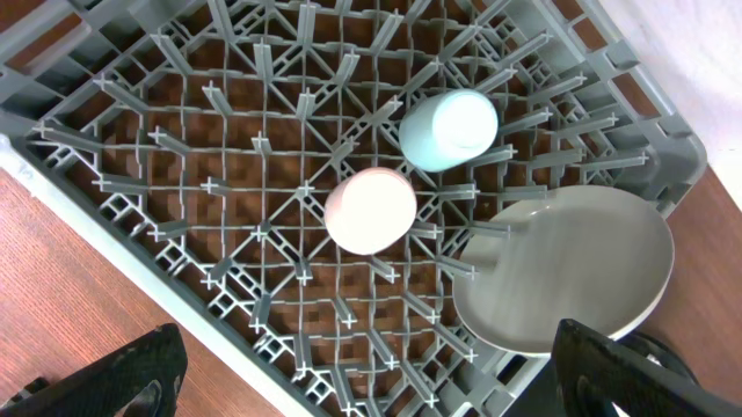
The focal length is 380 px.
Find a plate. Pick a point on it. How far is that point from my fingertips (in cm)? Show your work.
Where the fingertips would meet: pixel (367, 342), depth ≈ 9.5 cm
Plate: pixel (577, 266), depth ≈ 32.6 cm
Ahead = object depth − fingertip depth = 32.6 − 9.5 = 23.1 cm
Right of the fingertips ≈ 18.1 cm
Down from the fingertips ≈ 1.7 cm
Total distance = √(ahead² + right² + down²) = √(23.1² + 18.1² + 1.7²) = 29.4 cm
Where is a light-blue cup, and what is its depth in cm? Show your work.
Pixel: (449, 125)
Edges: (435, 96), (461, 162)
Apparent size = √((461 − 435)² + (162 − 96)²) = 71 px
Actual size ≈ 6.1 cm
Depth = focal length × actual size ÷ apparent size = 380 × 6.1 ÷ 71 = 32.6 cm
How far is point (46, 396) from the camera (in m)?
0.060
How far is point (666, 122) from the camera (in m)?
0.392
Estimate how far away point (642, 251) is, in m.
0.284
